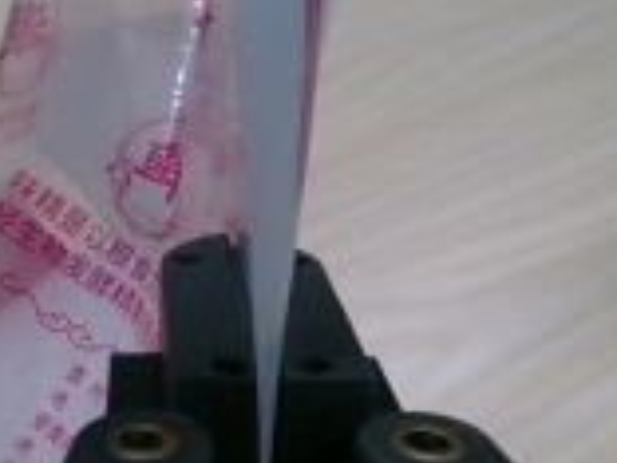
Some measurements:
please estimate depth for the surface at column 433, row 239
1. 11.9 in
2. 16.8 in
1
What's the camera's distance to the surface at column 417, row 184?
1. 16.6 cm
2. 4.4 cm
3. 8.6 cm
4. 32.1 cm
4
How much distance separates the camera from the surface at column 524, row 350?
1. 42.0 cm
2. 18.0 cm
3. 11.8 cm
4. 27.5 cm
4
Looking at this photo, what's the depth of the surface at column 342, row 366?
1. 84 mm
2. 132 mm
1
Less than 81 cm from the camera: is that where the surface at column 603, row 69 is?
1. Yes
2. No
1
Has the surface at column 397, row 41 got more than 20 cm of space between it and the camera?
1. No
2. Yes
2
